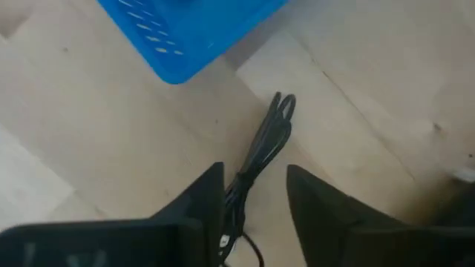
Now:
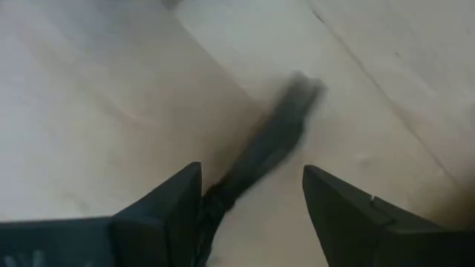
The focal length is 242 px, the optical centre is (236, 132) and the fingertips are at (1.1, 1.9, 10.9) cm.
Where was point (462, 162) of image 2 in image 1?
[424, 172]
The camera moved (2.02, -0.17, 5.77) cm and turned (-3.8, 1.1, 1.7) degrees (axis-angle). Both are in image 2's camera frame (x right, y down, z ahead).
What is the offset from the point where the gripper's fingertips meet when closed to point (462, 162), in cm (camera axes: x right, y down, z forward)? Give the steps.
In image 1: (424, 172)
Lens distortion: small
Corrected for the turn = (424, 172) rotated by (3.8, -1.1, -1.7) degrees = (416, 150)
Shift in x = 416 - 462 = -46 px
Pixels from centre = 416 - 236 = 180 px
Depth = (focal length * move right - pixels from centre * move ahead) / shift = (242 * 2.02 - 180 * 5.77) / (-46) = (488.84 - 1038.6) / (-46) = -549.76 / (-46) = 12.0 cm
Right of the camera = (x - centre x) * depth / focal length = (462 - 236) * 12.0 / 242 = 11.2 cm
Down from the camera = (y - centre y) * depth / focal length = (162 - 132) * 12.0 / 242 = 1.5 cm
Offset = (right, down, depth) - fingertips = (11.2, 1.5, 12.0) - (1.1, 1.9, 10.9) = (10.1, -0.4, 1.1) cm
Would closing now pinch that exact spot? no
